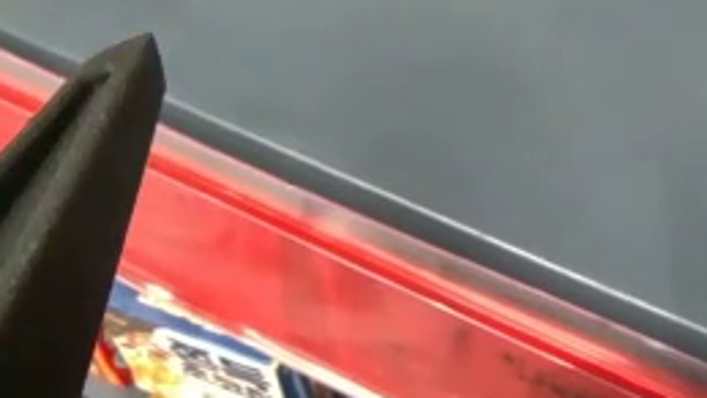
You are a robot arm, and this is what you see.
Find out if the dark shelf board near 484,12 is farther than 0.5 metres from the camera -> no
how much behind point 211,173 is point 186,383 -> 0.327 metres
How far away from the viewer does point 443,99 sit? -> 0.206 metres
Tell me if point 509,175 is nearer to the camera than 0.4 metres. -> yes
